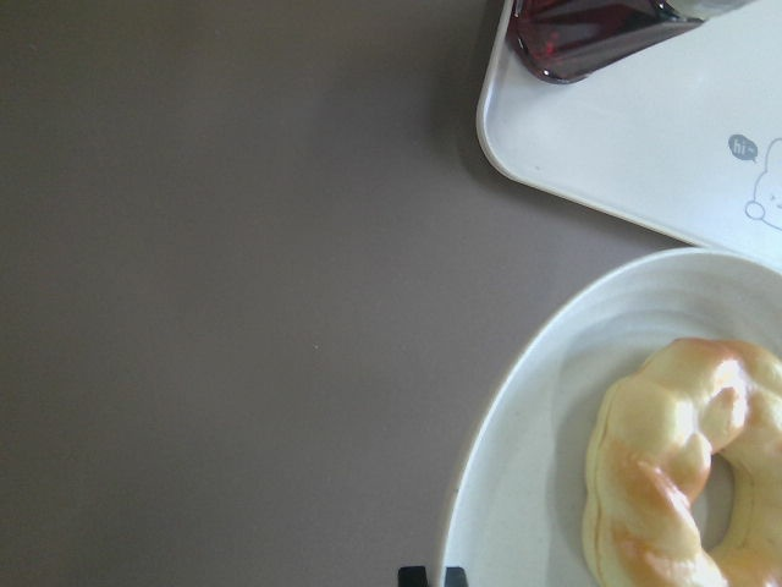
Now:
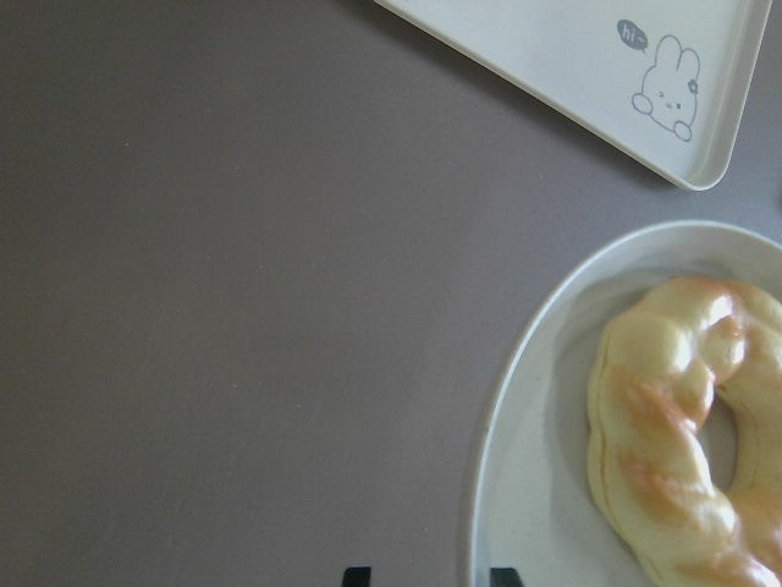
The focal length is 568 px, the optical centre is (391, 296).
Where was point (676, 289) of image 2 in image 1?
moved
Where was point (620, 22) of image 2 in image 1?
[730, 138]
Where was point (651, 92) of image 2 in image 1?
[763, 197]
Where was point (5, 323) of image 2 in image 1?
[240, 513]
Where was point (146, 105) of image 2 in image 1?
[332, 309]
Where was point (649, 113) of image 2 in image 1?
[761, 217]
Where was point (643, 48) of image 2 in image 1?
[753, 157]
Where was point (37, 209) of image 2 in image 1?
[256, 415]
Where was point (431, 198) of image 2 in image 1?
hidden
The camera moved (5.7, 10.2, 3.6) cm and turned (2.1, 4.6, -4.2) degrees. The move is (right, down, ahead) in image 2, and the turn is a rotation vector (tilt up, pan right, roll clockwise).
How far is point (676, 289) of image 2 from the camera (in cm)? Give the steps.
In image 1: it moved, so can't triangulate
Depth ≈ 18.1 cm
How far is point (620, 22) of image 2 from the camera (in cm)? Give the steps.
In image 1: (730, 138)
Lens distortion: small
Corrected for the turn = (730, 138) rotated by (-2.1, -4.6, 4.2) degrees = (678, 189)
Parallax in y = 189 − 22 = 167 px
Pixels from centre = 189 − 296 = -107 px
Depth = (focal length × move down − pixels from centre × move ahead) / parallax = (568 × 10.2 − (-107) × 3.6) / 167 = (5793.6 − (-385.2)) / 167 = 6178.8 / 167 = 37.0 cm
